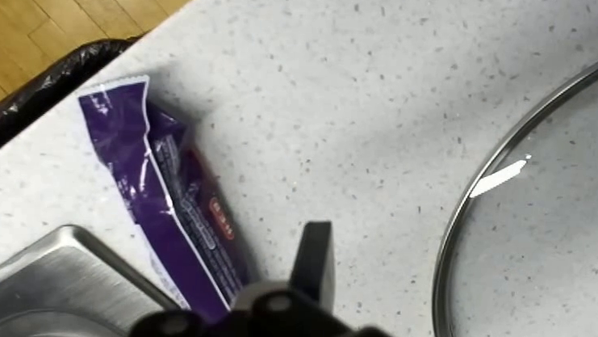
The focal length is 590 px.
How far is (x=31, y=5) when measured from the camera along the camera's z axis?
45.26 inches

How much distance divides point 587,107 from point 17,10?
3.724 ft

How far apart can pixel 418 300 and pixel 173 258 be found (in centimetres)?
12.7

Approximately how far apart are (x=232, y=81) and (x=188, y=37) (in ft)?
0.081

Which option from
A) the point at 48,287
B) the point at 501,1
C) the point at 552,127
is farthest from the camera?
the point at 48,287

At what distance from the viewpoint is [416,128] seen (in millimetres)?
262

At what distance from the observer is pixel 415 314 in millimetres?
309

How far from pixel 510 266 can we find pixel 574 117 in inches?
3.30

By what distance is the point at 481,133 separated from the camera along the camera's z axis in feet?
0.854

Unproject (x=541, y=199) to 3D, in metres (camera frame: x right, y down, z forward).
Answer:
(0.117, 0.015, 0.272)

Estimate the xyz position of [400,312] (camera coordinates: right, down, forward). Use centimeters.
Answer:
(5.4, 7.7, 30.9)

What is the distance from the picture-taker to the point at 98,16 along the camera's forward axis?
1147 mm

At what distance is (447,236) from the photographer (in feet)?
0.915

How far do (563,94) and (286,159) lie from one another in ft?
0.418

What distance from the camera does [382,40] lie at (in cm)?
24.6

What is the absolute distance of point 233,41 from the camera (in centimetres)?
25.2

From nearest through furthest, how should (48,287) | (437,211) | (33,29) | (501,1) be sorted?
(501,1), (437,211), (48,287), (33,29)

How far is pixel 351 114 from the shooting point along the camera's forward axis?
0.261 meters

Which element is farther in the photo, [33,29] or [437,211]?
[33,29]

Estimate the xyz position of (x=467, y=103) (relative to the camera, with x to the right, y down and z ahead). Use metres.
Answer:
(0.075, -0.029, 0.254)

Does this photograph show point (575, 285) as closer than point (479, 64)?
No

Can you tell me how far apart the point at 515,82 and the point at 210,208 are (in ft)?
0.480

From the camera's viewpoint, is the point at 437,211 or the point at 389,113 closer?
the point at 389,113
